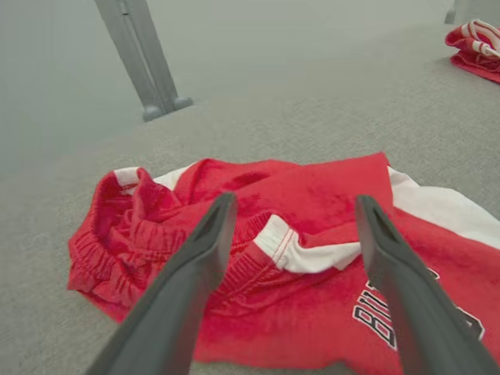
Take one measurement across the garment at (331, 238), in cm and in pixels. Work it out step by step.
True size ~ 13.2 cm
Opposite edges: (307, 367), (347, 160)
Size in the image = sqrt((347 - 307)**2 + (367 - 160)**2) = 211 px
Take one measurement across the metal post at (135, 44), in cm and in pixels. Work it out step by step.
True size ~ 7.7 cm
Opposite edges: (118, 52), (157, 36)
Size in the image = sqrt((157 - 118)**2 + (52 - 36)**2) = 42 px
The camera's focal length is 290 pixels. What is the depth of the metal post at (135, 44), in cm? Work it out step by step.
Distance = focal length * true size / size in the image = 290 * 7.7 / 42 = 53.2 cm
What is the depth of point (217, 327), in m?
0.163
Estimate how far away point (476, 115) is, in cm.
33.2
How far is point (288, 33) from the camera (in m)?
0.691
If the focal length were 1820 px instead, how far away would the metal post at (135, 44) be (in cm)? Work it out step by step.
Distance = focal length * true size / size in the image = 1820 * 7.7 / 42 = 333.7 cm
